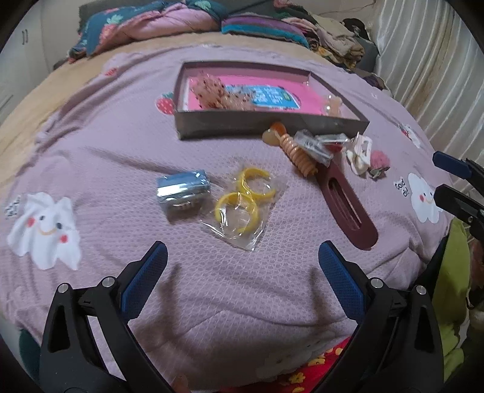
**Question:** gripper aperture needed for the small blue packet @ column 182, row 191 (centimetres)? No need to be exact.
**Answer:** Around 3 centimetres, I'd say.

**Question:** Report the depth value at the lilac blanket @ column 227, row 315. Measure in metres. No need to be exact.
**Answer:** That's 0.11 metres.

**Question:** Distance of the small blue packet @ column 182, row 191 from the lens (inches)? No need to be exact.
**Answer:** I'd estimate 6 inches.

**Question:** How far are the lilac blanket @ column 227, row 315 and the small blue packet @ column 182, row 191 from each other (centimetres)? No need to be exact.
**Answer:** 10 centimetres or so.

